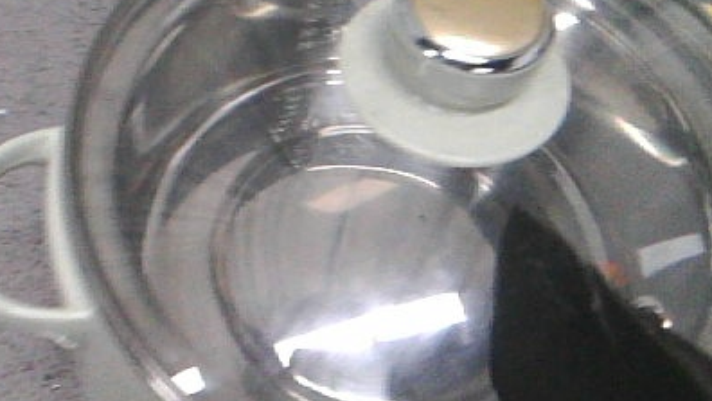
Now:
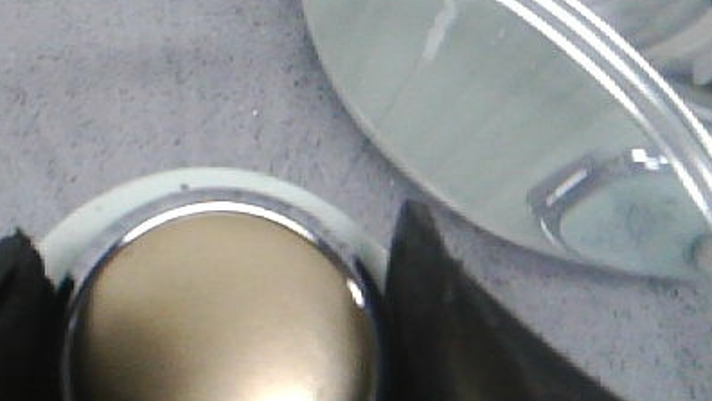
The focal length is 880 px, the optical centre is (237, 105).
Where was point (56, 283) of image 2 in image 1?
on the gripper
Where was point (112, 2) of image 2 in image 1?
out of view
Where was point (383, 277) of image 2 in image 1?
on the gripper
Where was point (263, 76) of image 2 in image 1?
out of view
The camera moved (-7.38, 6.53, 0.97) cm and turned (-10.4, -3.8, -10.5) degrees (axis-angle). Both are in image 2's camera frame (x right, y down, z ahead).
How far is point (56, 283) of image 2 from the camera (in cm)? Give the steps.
Same point in image 1: it moves with the camera, so can't triangulate
Estimated depth ≈ 12.0 cm
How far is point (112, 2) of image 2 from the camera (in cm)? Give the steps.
Same point in image 1: out of view, so can't triangulate
Estimated depth ≈ 38.4 cm
